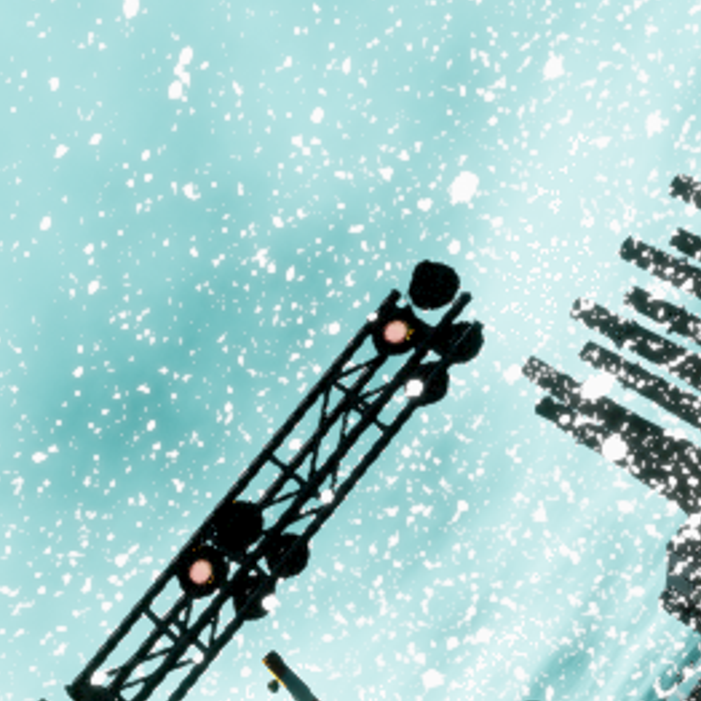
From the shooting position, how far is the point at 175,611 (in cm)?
1212

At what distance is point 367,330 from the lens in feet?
40.5

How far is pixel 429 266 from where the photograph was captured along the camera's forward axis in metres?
11.8

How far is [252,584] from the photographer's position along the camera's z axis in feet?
40.7

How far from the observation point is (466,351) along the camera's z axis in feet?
42.8

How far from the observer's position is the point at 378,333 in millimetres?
11680
